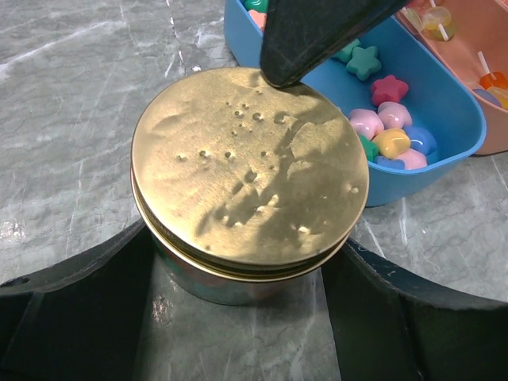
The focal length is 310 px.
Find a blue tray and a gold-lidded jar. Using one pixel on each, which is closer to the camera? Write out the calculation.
Blue tray: at (440, 105), depth ≈ 19.3 cm
Gold-lidded jar: at (249, 172), depth ≈ 10.0 cm
Comparison: 10.0 < 19.3
Closer: gold-lidded jar
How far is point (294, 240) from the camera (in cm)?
9.1
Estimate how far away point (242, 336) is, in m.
0.14
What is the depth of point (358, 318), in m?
0.09
